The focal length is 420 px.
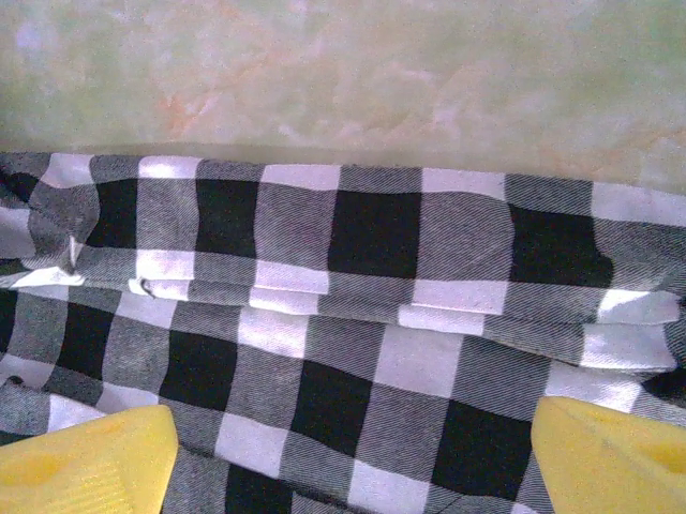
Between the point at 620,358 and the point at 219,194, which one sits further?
the point at 219,194

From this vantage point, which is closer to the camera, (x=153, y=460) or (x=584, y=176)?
(x=153, y=460)

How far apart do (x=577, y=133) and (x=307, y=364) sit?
0.557ft

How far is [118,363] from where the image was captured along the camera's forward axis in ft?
0.776

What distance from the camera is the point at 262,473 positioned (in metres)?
0.222

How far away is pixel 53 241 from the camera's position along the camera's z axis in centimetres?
22.1

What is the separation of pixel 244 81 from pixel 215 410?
0.179m

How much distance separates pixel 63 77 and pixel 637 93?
12.13 inches

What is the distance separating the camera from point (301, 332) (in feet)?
0.704

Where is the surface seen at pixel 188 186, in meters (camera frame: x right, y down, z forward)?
(-0.081, -0.036, 0.213)

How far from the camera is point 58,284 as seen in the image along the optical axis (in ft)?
0.766

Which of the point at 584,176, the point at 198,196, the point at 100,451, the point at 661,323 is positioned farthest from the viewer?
the point at 198,196

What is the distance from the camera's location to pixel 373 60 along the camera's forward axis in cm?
20.6

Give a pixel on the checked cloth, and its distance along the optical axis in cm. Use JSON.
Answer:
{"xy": [354, 321], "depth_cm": 20.7}

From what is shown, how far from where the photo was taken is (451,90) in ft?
0.649

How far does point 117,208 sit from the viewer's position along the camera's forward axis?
22.6 centimetres

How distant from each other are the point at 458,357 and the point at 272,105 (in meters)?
0.158

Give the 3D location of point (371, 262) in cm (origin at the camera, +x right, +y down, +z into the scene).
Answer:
(1.1, 0.2, 18.7)
